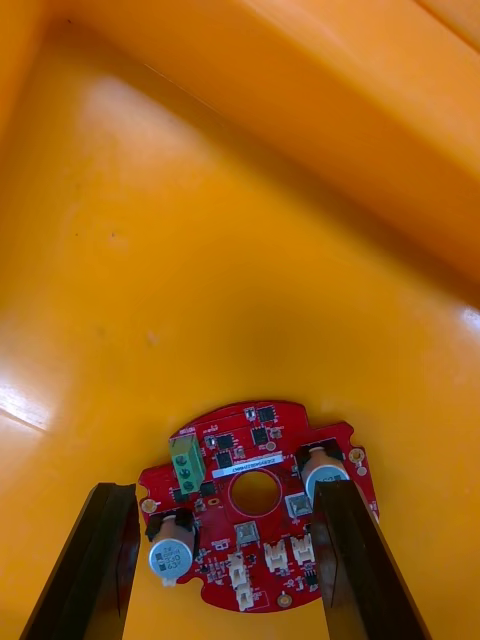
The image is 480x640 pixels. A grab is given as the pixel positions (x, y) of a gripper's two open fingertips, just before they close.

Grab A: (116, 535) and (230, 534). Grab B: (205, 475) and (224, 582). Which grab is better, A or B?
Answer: A

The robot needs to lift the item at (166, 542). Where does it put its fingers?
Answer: [[111, 551], [236, 520]]

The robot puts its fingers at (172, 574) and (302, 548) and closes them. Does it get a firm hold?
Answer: No

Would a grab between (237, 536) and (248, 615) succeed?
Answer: Yes

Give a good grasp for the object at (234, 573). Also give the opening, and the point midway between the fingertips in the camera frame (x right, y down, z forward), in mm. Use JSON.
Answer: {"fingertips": [[229, 530], [253, 621]], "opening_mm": 42, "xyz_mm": [4, 107, 157]}

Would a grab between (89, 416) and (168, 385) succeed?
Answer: No

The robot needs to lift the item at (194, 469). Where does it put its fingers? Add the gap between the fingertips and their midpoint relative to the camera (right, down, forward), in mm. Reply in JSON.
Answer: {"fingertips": [[152, 474], [228, 439]], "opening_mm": 32, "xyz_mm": [-15, 56, 149]}

